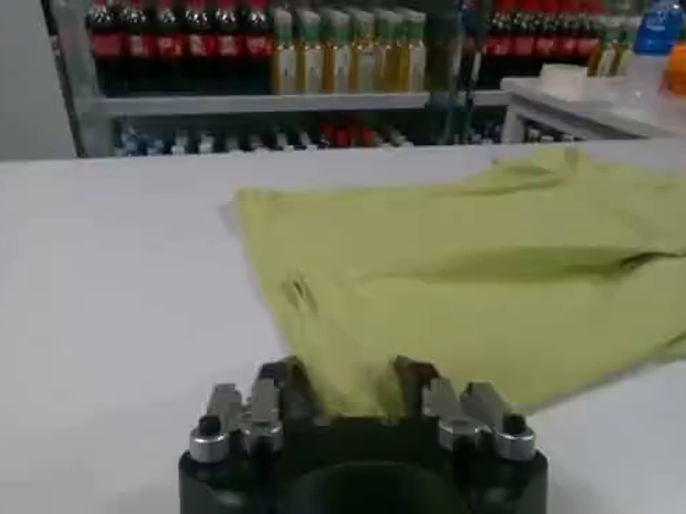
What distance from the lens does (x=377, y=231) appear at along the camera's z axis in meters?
0.382

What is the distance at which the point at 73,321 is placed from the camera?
0.264 metres

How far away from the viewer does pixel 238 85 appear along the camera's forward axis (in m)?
1.191

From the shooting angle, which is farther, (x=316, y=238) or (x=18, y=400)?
(x=316, y=238)

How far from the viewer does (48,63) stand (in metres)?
1.485

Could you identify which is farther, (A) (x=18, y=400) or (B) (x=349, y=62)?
(B) (x=349, y=62)

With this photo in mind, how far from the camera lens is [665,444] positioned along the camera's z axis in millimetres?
211

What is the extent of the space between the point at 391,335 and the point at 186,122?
127.6 cm

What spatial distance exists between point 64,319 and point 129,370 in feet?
0.223

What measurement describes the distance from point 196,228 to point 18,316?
5.77 inches

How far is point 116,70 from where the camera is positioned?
1106 mm

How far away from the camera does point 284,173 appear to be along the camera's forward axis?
497mm

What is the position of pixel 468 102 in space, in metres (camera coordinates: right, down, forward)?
(0.332, -0.410, 1.246)

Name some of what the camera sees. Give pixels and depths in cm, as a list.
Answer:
- T-shirt (514, 264): 33.0 cm

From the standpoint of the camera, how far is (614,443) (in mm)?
210

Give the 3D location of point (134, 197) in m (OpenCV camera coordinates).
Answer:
(-0.198, -0.056, 0.427)

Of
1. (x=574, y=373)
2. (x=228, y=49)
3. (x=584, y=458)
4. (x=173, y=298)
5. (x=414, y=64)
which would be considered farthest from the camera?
(x=414, y=64)

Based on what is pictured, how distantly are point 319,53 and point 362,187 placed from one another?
0.870 m
